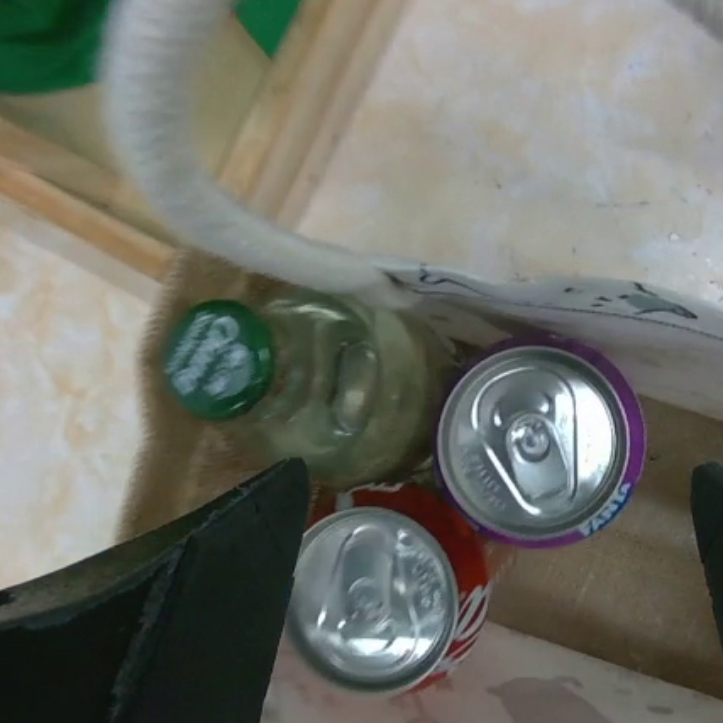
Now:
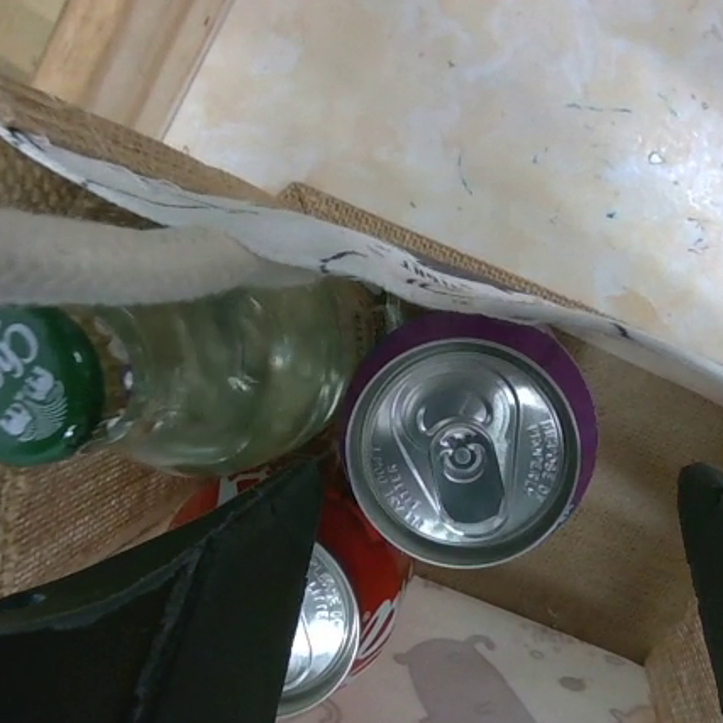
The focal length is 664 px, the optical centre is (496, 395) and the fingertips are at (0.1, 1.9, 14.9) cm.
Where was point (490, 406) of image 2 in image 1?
[552, 401]
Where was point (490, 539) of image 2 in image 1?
[558, 516]
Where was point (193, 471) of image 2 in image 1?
[314, 474]
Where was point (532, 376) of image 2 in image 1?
[585, 375]
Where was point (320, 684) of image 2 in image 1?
[421, 665]
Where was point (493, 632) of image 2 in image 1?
[579, 673]
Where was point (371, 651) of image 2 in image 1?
[468, 634]
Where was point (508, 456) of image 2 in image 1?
[568, 440]
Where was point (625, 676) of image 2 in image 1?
[713, 708]
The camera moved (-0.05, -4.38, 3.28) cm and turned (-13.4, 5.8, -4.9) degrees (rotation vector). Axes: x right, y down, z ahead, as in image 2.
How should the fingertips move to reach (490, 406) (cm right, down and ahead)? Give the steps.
Same point in image 1: (552, 401)
Lens distortion: small
Without the rotation = (552, 401) rotated by (13.4, -5.8, 4.9) degrees = (491, 245)
Disparity in y = 245 − 406 = -161 px
Pixels from centre = 245 − 395 = -150 px
Depth = (focal length × move down − pixels from centre × move ahead) ÷ disparity = (664 × (-4.38) − (-150) × 3.28) ÷ (-161) = (-2908.32 − (-492)) ÷ (-161) = -2416.32 ÷ (-161) = 15.0 cm
Right of the camera = (x − centre x) × depth ÷ focal length = (490 − 496) × 15.0 ÷ 664 = -0.1 cm
Down from the camera = (y − centre y) × depth ÷ focal length = (406 − 395) × 15.0 ÷ 664 = 0.2 cm
From the fingertips = (right, down, depth) − fingertips = (-0.1, 0.2, 15.0) − (0.1, 1.9, 14.9) = (-0.2, -1.7, 0.1) cm
Between the fingers? maybe
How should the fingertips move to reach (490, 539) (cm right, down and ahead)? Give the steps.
Same point in image 1: (558, 516)
Lens distortion: small
Without the rotation = (558, 516) rotated by (13.4, -5.8, 4.9) degrees = (486, 361)
Disparity in y = 361 − 539 = -178 px
Pixels from centre = 361 − 395 = -34 px
Depth = (focal length × move down − pixels from centre × move ahead) ÷ disparity = (664 × (-4.38) − (-34) × 3.28) ÷ (-178) = (-2908.32 − (-111.52)) ÷ (-178) = -2796.8 ÷ (-178) = 15.7 cm
Right of the camera = (x − centre x) × depth ÷ focal length = (490 − 496) × 15.7 ÷ 664 = -0.1 cm
Down from the camera = (y − centre y) × depth ÷ focal length = (539 − 395) × 15.7 ÷ 664 = 3.4 cm
From the fingertips = (right, down, depth) − fingertips = (-0.1, 3.4, 15.7) − (0.1, 1.9, 14.9) = (-0.2, 1.5, 0.8) cm
Between the fingers? maybe
